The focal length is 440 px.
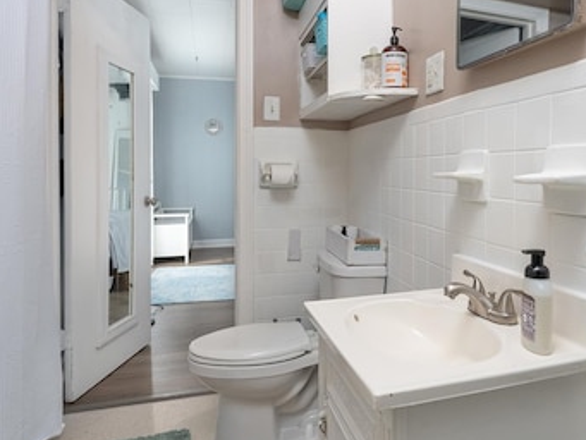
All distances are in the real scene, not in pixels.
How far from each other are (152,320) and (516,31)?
9.92ft

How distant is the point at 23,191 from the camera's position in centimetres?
160

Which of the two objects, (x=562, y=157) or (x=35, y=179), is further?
(x=35, y=179)

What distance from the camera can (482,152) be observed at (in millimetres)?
1041

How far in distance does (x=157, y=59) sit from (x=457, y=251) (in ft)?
14.7

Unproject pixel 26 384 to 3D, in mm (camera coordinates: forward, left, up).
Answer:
(1721, 824, -510)

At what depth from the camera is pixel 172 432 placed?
204cm

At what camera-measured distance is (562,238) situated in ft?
2.64

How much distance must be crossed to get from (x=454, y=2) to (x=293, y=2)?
109cm

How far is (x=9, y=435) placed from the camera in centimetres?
151

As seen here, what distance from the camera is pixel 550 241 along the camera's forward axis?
84 cm

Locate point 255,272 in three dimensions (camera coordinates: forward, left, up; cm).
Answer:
(227, 15, -24)

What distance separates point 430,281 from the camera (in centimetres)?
137

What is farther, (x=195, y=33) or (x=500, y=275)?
(x=195, y=33)

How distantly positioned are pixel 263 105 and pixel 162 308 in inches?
81.5

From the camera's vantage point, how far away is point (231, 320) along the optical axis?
131 inches

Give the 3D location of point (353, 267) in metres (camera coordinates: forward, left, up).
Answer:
(1.71, -0.24, -0.17)

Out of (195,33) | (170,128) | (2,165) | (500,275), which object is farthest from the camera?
(170,128)

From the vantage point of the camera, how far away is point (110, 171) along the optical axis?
8.44ft

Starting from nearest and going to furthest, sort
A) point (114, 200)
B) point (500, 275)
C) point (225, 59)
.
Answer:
point (500, 275)
point (114, 200)
point (225, 59)

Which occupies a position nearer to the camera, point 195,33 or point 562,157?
point 562,157

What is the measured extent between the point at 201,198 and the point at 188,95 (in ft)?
4.24

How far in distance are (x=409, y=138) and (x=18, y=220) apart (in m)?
1.26
